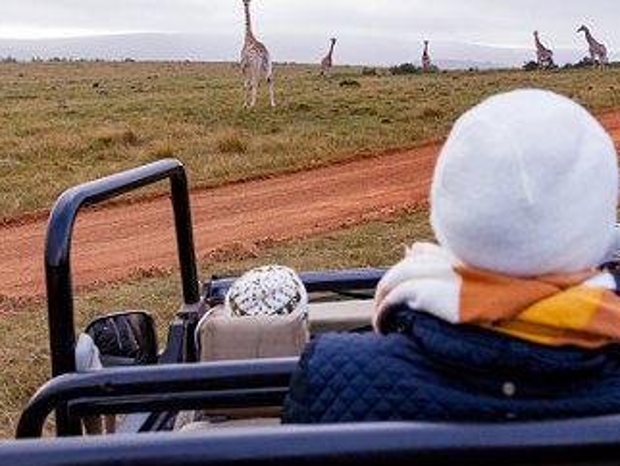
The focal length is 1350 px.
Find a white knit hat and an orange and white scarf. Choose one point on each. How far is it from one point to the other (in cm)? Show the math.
White knit hat: at (526, 185), depth ≈ 137.5 cm
Orange and white scarf: at (516, 301), depth ≈ 136.6 cm
Gap in the image plane ≈ 11.7 cm
Depth gap = 137.5 − 136.6 = 0.9 cm
Straight-line distance = √(gap in the image plane² + depth gap²) = √(11.7² + 0.9²) = 11.7 cm
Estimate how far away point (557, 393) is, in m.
1.36
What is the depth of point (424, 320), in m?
1.41
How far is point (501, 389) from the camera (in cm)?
135.2
